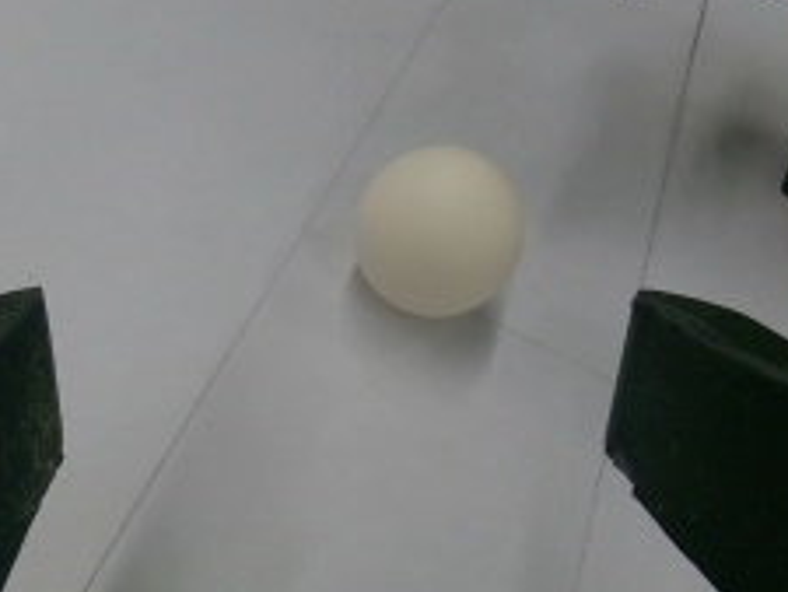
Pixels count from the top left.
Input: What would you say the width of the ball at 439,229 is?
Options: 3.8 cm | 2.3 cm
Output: 3.8 cm
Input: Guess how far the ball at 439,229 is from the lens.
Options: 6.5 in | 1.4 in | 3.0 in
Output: 6.5 in
